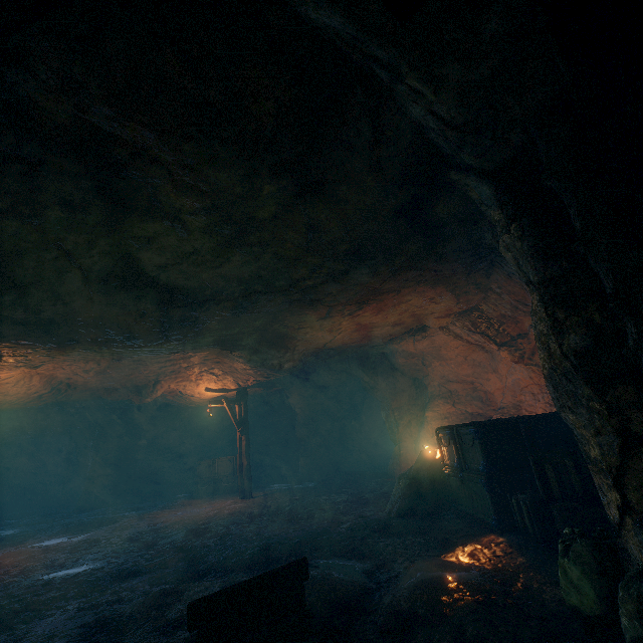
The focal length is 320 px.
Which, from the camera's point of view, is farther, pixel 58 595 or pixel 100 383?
pixel 100 383

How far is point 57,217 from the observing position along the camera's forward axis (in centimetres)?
402

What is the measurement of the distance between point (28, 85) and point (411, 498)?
9044 millimetres

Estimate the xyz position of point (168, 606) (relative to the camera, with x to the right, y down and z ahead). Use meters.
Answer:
(-2.08, 3.87, 4.37)

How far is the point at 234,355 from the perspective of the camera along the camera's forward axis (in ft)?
35.1

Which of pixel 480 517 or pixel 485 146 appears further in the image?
pixel 480 517

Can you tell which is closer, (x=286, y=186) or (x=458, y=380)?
(x=286, y=186)

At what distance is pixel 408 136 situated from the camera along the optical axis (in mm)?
3711

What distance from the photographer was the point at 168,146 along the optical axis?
3203mm

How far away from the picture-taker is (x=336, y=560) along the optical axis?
5.60 metres

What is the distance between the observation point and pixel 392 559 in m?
5.23

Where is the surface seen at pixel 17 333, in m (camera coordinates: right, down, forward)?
(-5.84, 0.22, 6.18)

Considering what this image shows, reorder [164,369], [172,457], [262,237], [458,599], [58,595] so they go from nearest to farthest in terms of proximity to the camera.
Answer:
1. [458,599]
2. [262,237]
3. [58,595]
4. [164,369]
5. [172,457]

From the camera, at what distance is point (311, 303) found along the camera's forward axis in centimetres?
761

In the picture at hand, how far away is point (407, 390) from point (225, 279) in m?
10.1

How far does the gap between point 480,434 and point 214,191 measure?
20.2 feet

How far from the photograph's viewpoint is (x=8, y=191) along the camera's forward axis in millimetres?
3543

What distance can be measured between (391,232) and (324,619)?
5.14 metres

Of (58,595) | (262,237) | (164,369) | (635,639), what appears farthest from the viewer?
(164,369)

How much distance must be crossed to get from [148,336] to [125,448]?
1620cm

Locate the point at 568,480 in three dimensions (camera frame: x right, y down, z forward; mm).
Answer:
(3518, 2271, 4586)

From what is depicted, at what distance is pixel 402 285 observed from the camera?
730 centimetres

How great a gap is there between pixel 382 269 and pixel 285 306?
7.98ft
